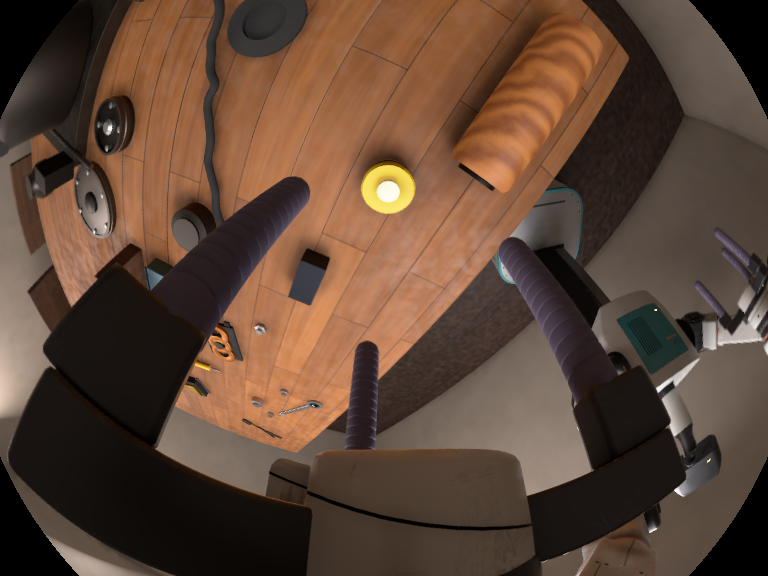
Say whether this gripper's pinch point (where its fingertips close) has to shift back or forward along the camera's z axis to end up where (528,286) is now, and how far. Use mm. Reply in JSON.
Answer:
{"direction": "back", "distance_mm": 46}

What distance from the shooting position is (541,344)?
5.223 ft

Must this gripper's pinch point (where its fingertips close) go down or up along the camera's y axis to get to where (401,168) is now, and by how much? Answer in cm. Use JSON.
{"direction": "up", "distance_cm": 17.9}

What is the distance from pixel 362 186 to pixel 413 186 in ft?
0.276

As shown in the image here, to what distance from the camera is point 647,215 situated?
0.966m

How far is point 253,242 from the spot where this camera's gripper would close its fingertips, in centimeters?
8.9

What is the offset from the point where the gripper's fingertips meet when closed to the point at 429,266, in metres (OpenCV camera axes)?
(0.093, -0.035, 0.397)

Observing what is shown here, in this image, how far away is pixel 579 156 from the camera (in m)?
0.974

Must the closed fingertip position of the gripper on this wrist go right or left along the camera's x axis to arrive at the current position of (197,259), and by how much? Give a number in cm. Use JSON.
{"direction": "left", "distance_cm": 4.6}

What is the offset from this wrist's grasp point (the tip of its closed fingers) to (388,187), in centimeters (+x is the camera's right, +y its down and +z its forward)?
(0.2, -14.8, 23.9)

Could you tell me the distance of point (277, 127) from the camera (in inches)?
13.97

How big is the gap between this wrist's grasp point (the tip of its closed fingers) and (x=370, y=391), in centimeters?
7.3

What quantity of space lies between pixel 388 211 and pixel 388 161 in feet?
0.281

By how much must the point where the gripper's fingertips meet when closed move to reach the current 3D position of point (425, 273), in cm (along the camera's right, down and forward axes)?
(8.6, -2.1, 40.8)

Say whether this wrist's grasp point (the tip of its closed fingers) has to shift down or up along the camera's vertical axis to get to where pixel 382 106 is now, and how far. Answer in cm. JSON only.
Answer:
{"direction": "up", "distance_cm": 28.6}

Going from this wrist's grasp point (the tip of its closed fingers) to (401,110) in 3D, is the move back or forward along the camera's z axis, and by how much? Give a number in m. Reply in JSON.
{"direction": "forward", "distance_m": 0.204}

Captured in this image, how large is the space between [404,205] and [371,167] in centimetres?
8.5

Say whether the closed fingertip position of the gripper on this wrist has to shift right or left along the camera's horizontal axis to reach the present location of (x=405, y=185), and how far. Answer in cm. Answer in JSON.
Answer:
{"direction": "right", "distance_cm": 3.0}

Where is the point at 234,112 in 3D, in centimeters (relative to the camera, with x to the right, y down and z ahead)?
(-27.3, -32.0, 32.6)

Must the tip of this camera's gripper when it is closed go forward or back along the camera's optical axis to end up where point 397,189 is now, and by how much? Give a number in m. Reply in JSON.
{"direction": "forward", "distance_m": 0.240}
